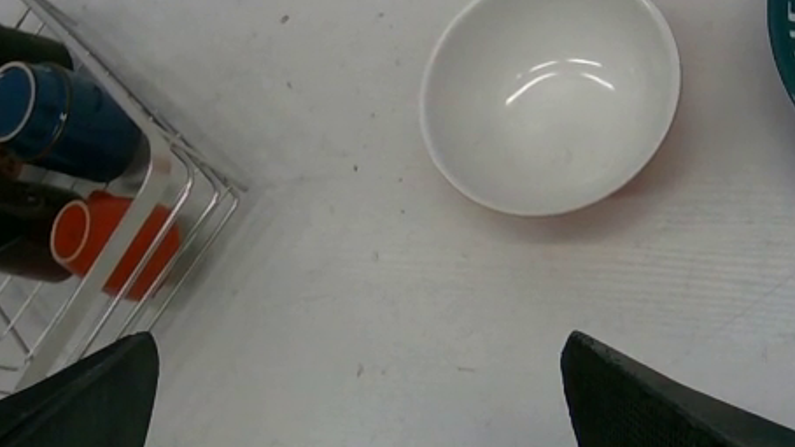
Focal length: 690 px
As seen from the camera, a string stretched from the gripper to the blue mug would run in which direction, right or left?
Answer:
Left
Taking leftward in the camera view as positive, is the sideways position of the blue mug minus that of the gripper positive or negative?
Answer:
Positive
